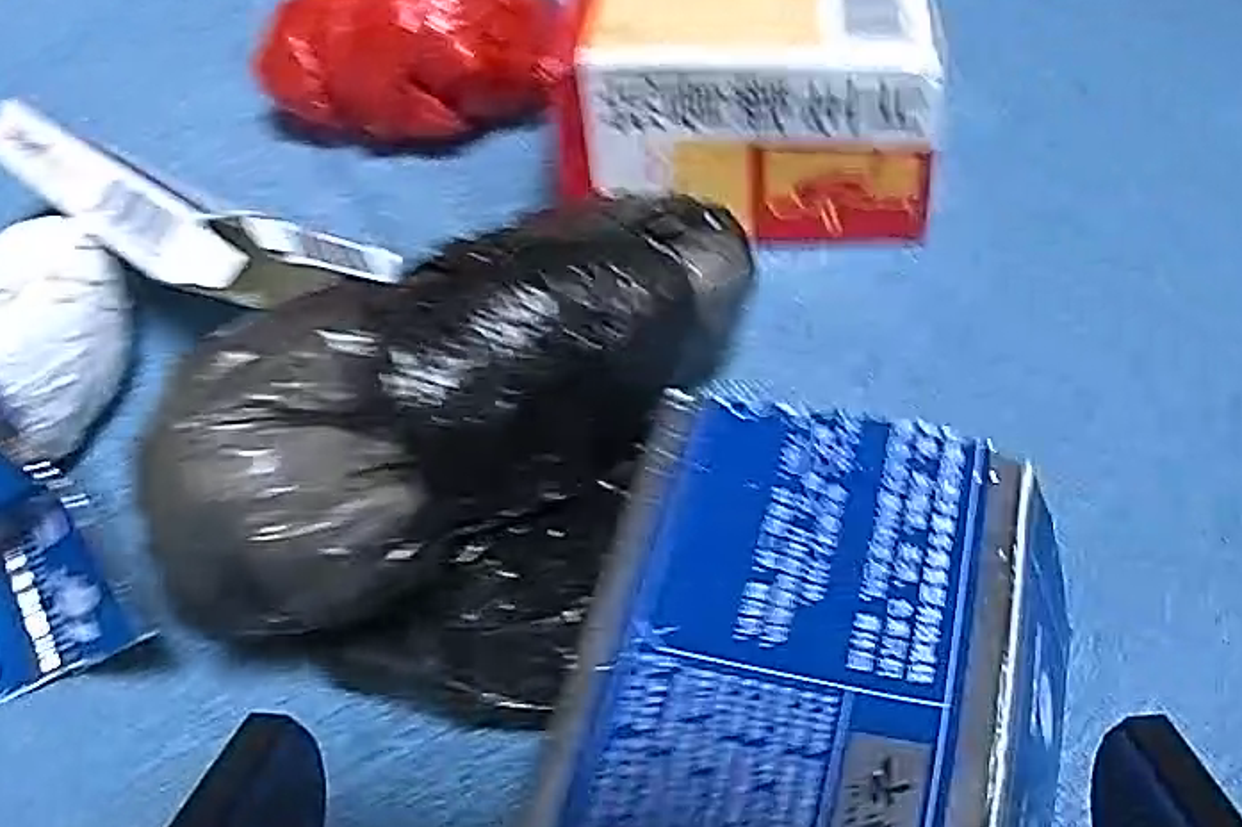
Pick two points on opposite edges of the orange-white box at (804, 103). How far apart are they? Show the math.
Actual size: about 8.1 cm
Edges: (558, 100), (943, 105)
Size in pixels = sqrt((943 - 558)^2 + (105 - 100)^2) = 385 px
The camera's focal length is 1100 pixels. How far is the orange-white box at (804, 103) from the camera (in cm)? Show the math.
Distance from the camera = focal length * actual size / size in pixels = 1100 * 8.1 / 385 = 23.1 cm
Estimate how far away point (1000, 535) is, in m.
0.129
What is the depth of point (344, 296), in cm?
17.4
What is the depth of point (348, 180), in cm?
28.5
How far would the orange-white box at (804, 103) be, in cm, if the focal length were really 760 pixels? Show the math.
Distance from the camera = focal length * actual size / size in pixels = 760 * 8.1 / 385 = 16.0 cm
